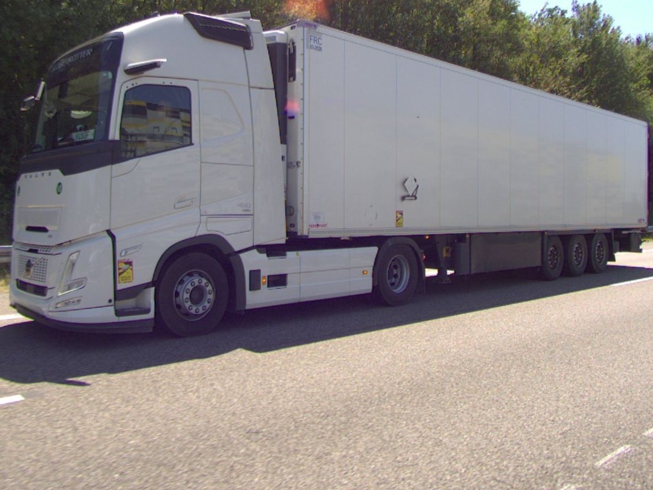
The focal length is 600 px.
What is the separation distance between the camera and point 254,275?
7.97 meters

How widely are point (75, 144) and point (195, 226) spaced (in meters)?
2.43

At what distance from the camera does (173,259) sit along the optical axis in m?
6.83

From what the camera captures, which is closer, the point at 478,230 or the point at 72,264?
the point at 72,264

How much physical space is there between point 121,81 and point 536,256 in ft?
30.4

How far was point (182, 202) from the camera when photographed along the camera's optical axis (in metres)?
6.89

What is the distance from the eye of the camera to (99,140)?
22.7ft

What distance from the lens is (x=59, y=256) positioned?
7521 millimetres

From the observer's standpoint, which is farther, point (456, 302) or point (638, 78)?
point (638, 78)

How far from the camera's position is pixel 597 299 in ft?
34.4

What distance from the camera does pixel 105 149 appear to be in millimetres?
6698

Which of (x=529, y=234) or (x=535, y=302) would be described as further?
(x=529, y=234)

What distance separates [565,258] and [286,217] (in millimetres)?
8557

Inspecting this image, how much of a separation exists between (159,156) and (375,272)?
399 cm

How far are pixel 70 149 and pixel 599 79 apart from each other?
45.0 m

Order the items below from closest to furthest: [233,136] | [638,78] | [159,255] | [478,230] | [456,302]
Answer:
[159,255] < [233,136] < [456,302] < [478,230] < [638,78]

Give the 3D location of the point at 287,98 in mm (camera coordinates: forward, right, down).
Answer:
(7951, -528, -1884)

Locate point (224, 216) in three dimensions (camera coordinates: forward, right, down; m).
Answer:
(7.29, -1.27, -0.34)

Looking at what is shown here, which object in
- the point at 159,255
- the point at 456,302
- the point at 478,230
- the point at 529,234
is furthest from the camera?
the point at 529,234

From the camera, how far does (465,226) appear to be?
1101cm

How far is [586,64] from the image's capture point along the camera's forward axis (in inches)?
1699

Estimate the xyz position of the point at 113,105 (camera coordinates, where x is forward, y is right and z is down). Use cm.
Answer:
(842, -310, -195)

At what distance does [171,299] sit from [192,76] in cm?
255
